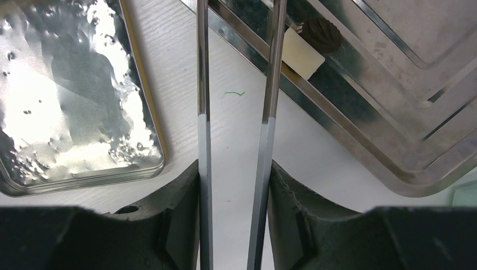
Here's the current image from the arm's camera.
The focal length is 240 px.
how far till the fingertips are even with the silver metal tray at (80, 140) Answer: roughly 6.0 cm
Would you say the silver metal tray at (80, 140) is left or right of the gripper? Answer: left
